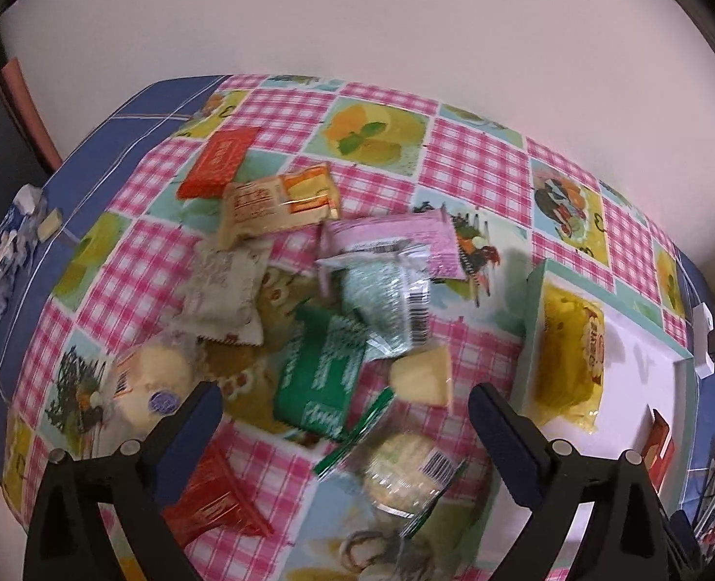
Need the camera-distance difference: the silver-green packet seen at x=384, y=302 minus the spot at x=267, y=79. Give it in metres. -0.170
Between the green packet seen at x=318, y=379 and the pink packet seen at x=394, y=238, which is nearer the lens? green packet
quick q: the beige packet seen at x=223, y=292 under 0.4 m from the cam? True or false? True
